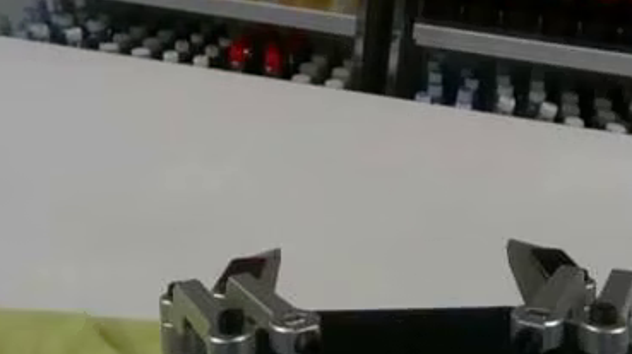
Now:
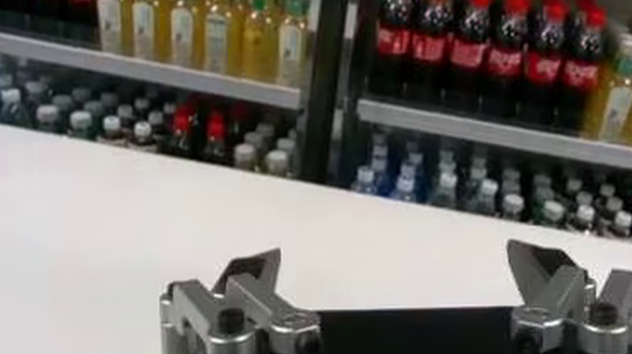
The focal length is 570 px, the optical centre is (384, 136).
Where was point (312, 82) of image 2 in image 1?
[367, 10]
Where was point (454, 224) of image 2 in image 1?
[528, 132]
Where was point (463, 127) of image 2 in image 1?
[522, 49]
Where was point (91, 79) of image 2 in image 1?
[148, 15]
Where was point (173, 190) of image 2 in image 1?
[248, 104]
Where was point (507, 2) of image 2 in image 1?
out of view
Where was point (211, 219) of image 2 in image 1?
[288, 130]
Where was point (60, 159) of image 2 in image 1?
[137, 79]
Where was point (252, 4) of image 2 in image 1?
out of view
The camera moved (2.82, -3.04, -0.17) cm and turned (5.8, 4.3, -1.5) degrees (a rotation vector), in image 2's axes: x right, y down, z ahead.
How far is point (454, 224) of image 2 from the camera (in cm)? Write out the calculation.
In image 1: (528, 132)
Lens distortion: small
With the camera's turn undone = (528, 132) rotated by (-5.8, -4.3, 1.5) degrees = (483, 193)
Shift in y = 193 - 224 = -31 px
Pixels from centre = 193 - 136 = 57 px
Depth = (focal length · move down - pixels from centre · move ahead) / shift = (570 · (-3.04) - 57 · (-0.17)) / (-31) = (-1732.8 - (-9.69)) / (-31) = -1723.11 / (-31) = 55.6 cm
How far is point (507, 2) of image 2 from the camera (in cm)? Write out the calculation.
In image 1: out of view, so can't triangulate
Depth by eye ≈ 102.3 cm
